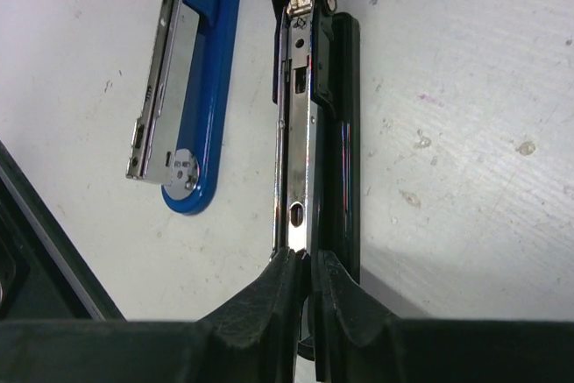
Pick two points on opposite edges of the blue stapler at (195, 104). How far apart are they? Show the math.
True size ≈ 4.1 cm
Opposite edges: (143, 98), (225, 108)
Size in the image = √((225 − 143)² + (108 − 98)²) = 83 px
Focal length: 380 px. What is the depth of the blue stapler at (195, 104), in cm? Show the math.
Depth = focal length × true size / size in the image = 380 × 4.1 / 83 = 18.8 cm
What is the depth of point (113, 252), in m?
0.248
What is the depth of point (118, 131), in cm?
25.8
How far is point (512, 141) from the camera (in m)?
0.137
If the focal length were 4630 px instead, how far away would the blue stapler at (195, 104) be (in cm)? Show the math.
Depth = focal length × true size / size in the image = 4630 × 4.1 / 83 = 228.7 cm
